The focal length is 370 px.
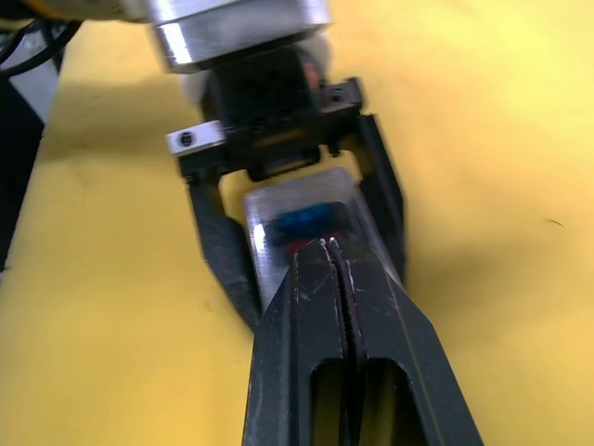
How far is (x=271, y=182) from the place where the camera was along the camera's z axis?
0.589ft

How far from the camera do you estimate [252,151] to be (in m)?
0.144

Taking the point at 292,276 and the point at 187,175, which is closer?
the point at 292,276

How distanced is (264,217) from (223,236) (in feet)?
0.060

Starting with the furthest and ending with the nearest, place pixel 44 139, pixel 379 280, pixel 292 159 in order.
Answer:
pixel 44 139
pixel 292 159
pixel 379 280

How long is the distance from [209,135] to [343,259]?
8.0 cm

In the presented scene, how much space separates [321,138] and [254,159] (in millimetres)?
30

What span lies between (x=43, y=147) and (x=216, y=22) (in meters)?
0.194

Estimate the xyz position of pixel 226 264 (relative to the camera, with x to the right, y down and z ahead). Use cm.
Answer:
(-2.6, 1.6, 13.7)

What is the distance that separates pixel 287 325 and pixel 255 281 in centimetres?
7.6

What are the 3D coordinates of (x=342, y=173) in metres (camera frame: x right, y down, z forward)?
(0.019, -0.021, 0.153)

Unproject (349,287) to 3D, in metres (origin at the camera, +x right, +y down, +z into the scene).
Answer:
(0.010, 0.012, 0.070)

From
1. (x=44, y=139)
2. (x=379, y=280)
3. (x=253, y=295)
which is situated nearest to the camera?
(x=379, y=280)

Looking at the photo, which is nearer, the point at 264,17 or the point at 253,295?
the point at 264,17

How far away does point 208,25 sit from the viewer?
0.290 ft

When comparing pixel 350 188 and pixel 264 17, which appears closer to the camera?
pixel 264 17

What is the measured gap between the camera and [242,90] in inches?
4.99

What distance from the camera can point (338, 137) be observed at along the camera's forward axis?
0.159 meters

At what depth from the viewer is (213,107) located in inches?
5.24

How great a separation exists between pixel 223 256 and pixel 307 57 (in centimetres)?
8.0

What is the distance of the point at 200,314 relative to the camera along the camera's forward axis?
14.7cm

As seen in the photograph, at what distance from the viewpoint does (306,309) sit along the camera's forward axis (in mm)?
65

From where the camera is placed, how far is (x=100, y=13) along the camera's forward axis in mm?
176
